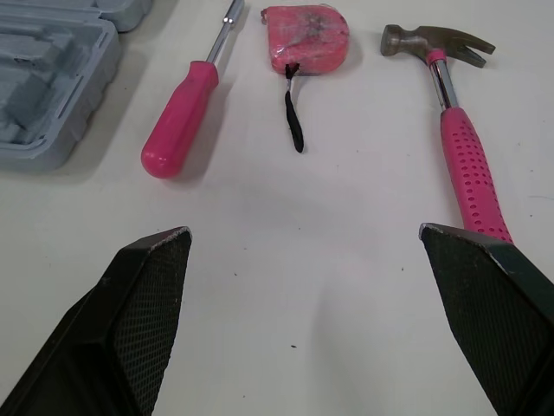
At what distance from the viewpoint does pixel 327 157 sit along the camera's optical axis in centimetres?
20.5

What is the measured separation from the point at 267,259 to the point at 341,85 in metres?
0.135

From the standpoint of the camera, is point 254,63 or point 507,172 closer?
point 507,172

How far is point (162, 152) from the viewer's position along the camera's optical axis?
18.5cm

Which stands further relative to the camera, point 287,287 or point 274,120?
point 274,120

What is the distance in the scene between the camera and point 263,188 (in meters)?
0.195

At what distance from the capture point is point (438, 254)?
0.093 m

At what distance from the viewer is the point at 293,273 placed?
0.559 ft

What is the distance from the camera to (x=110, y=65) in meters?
0.233

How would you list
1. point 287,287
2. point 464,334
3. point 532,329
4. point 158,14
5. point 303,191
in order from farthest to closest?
point 158,14 → point 303,191 → point 287,287 → point 464,334 → point 532,329

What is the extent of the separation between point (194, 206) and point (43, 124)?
11.4cm

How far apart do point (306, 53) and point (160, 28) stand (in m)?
0.123

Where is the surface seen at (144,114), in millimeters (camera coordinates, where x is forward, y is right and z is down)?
(222, -88, -62)

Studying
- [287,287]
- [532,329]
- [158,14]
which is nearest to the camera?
[532,329]

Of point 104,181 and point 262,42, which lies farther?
point 262,42

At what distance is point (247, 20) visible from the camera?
0.265m

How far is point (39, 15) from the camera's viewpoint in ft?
0.803

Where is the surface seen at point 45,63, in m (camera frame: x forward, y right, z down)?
(0.228, -0.158, -0.099)

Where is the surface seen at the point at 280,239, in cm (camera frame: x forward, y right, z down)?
(18.0, 0.1, 1.6)

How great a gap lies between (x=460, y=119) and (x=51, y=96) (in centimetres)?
25.4

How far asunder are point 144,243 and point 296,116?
16.3cm

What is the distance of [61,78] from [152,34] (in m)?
0.077

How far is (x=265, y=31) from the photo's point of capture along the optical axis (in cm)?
25.9
